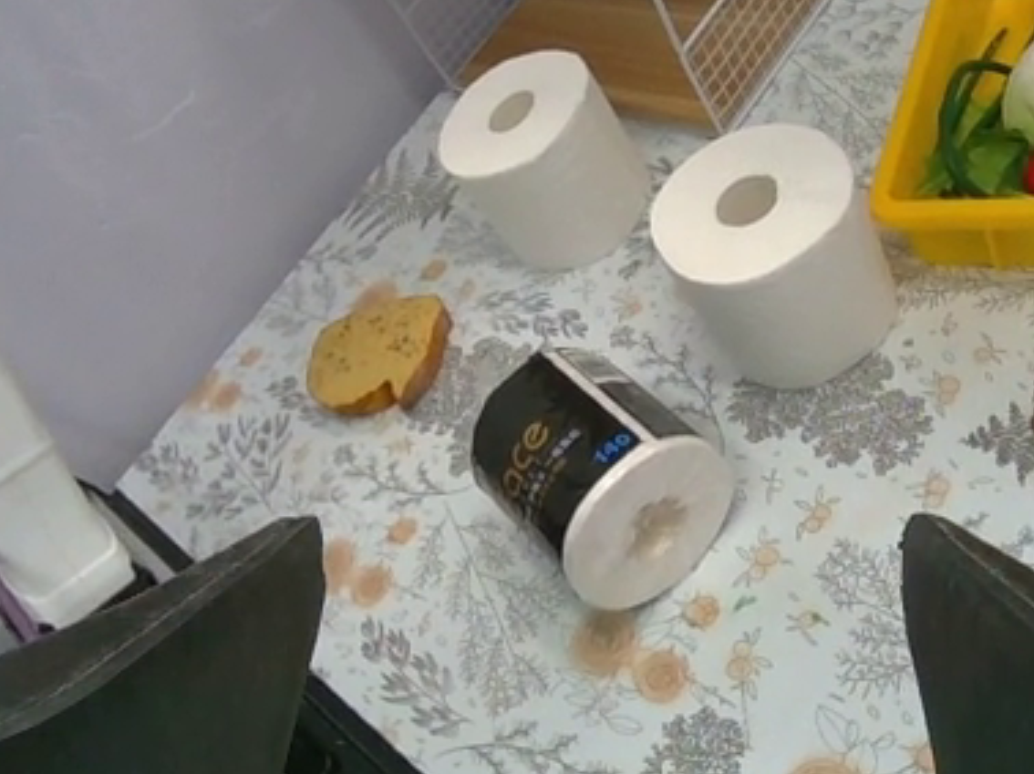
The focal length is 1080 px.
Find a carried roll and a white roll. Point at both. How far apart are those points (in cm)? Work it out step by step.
Carried roll: at (584, 458), depth ≈ 51.9 cm
White roll: at (761, 225), depth ≈ 54.5 cm
Gap in the image plane ≈ 14.6 cm
Depth gap = 54.5 - 51.9 = 2.6 cm
Total distance = sqrt(gap in the image plane^2 + depth gap^2) = sqrt(14.6^2 + 2.6^2) = 14.8 cm
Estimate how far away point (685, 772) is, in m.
0.52
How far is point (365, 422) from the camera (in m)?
0.75
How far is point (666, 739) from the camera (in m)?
0.53
